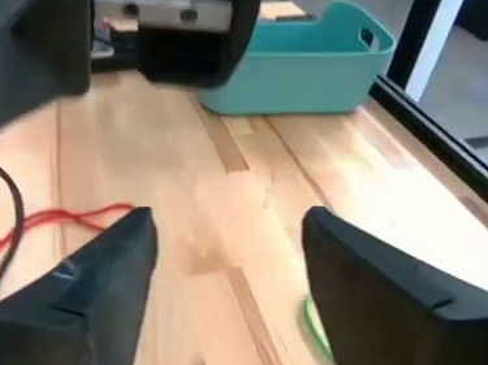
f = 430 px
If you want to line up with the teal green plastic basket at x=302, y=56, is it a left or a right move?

right

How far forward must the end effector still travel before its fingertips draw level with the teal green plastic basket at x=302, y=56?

30.4cm

